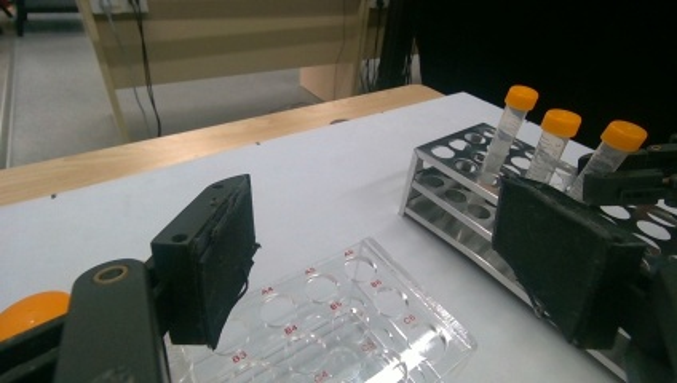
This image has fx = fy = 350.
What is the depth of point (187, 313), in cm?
6.9
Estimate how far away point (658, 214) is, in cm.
24.1
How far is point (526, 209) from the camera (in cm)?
9.3
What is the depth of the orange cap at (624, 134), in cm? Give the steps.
Actual span ≈ 1.9 cm
Edges: (617, 149), (630, 123)
Apparent span = √((630 − 617)² + (149 − 123)²) = 29 px
Depth = focal length × actual span / apparent span = 350 × 1.9 / 29 = 22.9 cm
